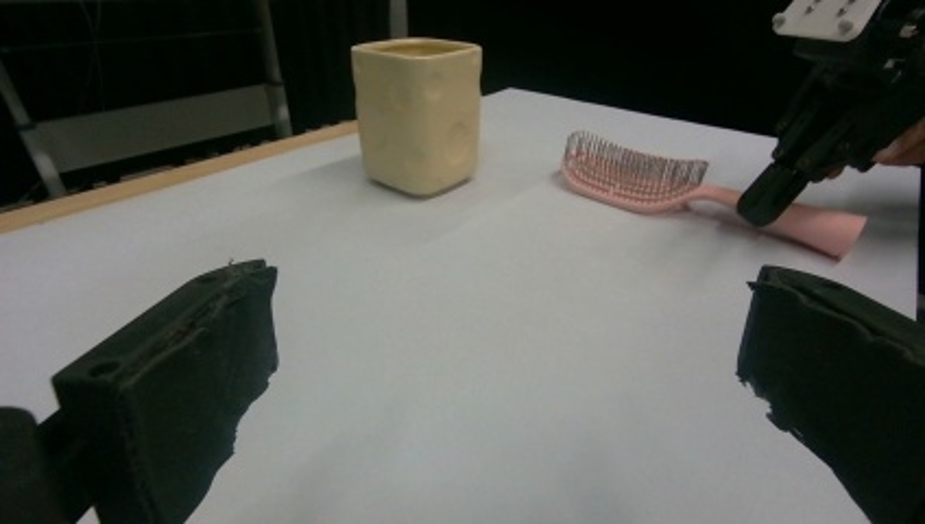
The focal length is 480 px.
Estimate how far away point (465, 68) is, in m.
0.361
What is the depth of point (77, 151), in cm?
142.7
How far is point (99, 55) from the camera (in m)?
1.437
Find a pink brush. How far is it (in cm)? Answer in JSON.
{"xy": [644, 182], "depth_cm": 38.3}
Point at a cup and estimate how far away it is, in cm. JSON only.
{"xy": [415, 73], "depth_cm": 33.2}
